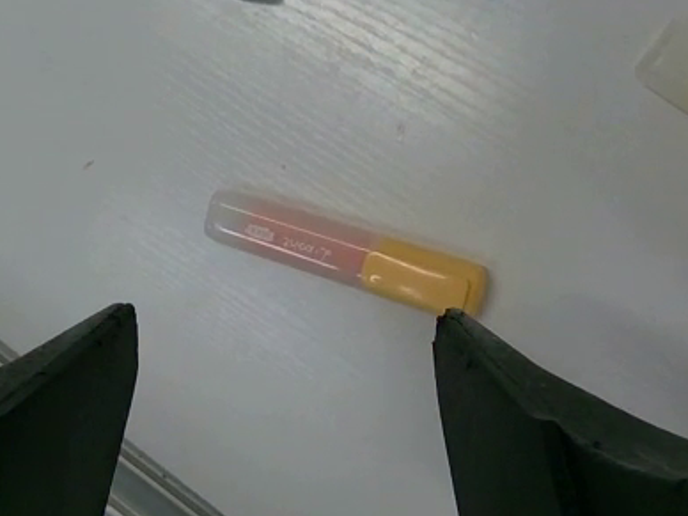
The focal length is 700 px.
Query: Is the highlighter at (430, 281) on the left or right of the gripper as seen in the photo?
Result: With respect to the fingers, the highlighter at (430, 281) is located on the right.
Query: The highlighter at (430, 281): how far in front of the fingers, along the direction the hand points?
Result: The approach-axis offset between the TCP and the highlighter at (430, 281) is 0.076 m.
